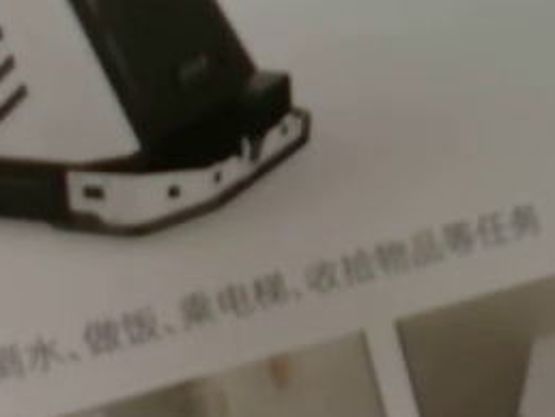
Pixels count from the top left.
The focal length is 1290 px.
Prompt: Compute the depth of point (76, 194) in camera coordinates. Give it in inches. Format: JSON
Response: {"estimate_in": 4.5}

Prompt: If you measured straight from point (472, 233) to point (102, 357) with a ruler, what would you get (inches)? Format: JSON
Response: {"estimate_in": 1.4}

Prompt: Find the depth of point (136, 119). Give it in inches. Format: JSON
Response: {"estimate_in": 4.6}

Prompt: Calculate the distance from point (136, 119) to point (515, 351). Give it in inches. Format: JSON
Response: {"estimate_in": 1.6}

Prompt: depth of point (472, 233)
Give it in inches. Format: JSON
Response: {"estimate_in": 4.7}

